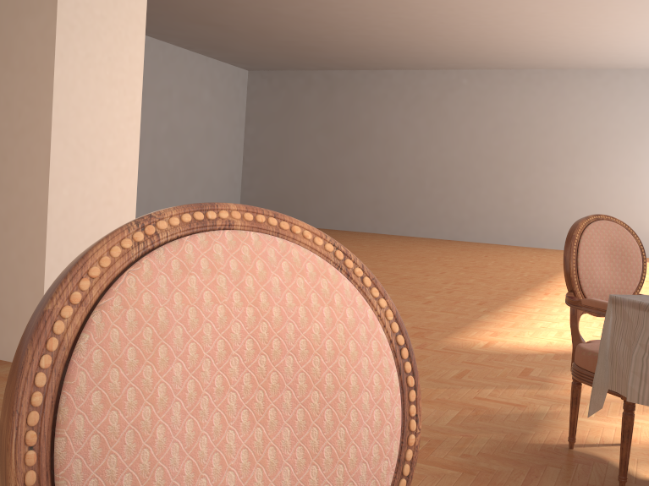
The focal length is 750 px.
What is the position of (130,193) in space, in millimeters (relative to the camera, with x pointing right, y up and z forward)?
(-1070, 271, 4141)

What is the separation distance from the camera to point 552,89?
16.7m

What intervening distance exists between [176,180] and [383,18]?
677 cm

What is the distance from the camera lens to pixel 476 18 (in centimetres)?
1247

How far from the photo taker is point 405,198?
59.6 feet

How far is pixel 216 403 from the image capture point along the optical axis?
0.63 meters

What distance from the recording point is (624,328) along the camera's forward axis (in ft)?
7.75

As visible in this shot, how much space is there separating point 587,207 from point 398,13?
6.71 metres

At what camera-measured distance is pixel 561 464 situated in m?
2.78

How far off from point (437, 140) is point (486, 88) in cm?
164

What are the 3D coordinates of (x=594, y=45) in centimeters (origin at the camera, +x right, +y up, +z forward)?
(503, 369, 1392)

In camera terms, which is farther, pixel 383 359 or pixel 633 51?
pixel 633 51

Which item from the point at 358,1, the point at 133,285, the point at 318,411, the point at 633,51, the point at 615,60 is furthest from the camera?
the point at 615,60

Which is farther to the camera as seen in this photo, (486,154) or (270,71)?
(270,71)

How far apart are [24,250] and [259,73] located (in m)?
16.7

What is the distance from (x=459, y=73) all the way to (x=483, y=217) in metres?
3.41

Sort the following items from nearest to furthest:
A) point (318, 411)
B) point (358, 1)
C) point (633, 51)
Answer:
point (318, 411), point (358, 1), point (633, 51)

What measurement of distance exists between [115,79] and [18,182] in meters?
0.74

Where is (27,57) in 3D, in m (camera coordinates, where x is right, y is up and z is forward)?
(-1.43, 0.90, 3.62)

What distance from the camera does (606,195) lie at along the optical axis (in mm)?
16279

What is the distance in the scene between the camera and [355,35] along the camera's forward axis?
14.5m

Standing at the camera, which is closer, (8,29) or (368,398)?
(368,398)

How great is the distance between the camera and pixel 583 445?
303 centimetres
